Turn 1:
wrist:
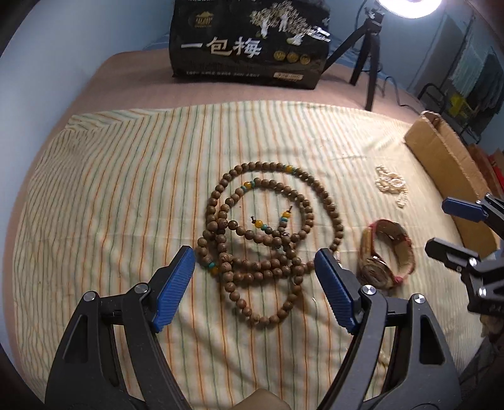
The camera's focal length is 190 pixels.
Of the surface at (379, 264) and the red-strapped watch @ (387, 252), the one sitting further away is the red-strapped watch @ (387, 252).
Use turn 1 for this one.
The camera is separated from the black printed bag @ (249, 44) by 20.7 cm.
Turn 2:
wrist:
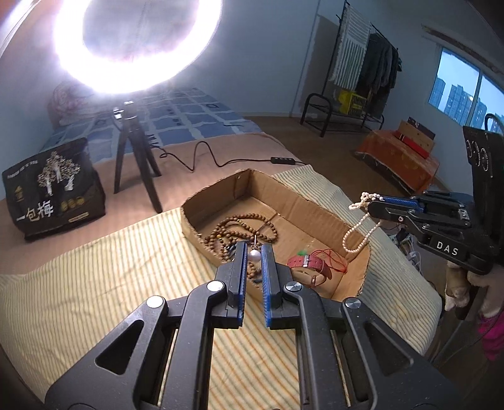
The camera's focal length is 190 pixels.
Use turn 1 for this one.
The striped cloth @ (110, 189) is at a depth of 13.5 cm.
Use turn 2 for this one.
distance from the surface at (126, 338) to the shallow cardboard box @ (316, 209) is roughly 31.3 cm
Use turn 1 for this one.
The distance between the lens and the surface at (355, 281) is 7.7 cm.
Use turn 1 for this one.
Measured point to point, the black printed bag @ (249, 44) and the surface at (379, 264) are 29.6 cm apart.
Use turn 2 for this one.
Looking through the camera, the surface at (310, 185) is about 45.6 cm away.
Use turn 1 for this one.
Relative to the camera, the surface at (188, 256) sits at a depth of 10.2 cm.
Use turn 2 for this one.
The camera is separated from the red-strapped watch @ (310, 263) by 22.2 cm.
